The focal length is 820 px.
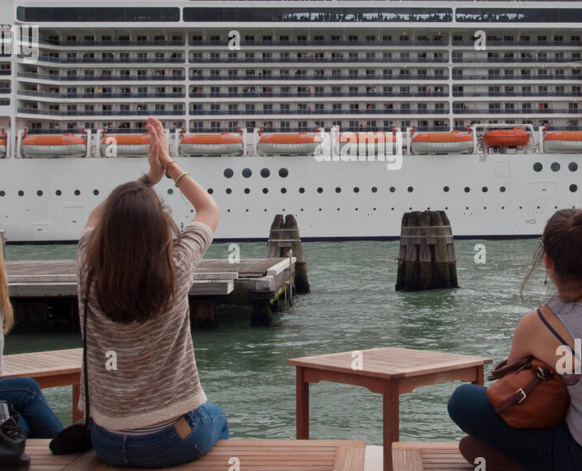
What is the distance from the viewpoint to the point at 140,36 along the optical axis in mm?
30544

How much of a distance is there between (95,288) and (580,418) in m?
1.32

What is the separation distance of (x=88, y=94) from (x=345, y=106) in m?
9.33

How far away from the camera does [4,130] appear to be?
94.5 ft

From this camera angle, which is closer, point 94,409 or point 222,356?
point 94,409

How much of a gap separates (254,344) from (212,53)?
70.4ft

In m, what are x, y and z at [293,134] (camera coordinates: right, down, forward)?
(0.09, -2.97, 24.19)

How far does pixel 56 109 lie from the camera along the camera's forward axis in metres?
30.3

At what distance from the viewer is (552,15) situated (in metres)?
29.6

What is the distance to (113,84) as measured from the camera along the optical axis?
30023 millimetres

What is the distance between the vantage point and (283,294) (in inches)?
519

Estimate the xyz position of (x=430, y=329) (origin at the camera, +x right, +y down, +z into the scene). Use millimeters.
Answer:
(1863, 1247, 10893)

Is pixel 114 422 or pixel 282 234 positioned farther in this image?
pixel 282 234

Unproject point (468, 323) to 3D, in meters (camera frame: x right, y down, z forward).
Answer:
(2.46, 1.22, 11.28)

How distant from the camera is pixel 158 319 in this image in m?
2.33

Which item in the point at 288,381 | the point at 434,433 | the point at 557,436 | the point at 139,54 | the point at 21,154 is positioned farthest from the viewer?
the point at 139,54

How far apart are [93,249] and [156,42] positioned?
1164 inches

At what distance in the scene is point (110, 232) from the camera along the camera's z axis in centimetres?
220

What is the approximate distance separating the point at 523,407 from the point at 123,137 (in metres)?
24.8

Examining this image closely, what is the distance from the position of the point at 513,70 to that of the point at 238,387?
24800mm

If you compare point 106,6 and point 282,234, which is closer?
point 282,234

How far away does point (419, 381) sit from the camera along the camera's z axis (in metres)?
3.27

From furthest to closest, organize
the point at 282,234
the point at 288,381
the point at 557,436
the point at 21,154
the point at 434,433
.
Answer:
the point at 21,154, the point at 282,234, the point at 288,381, the point at 434,433, the point at 557,436
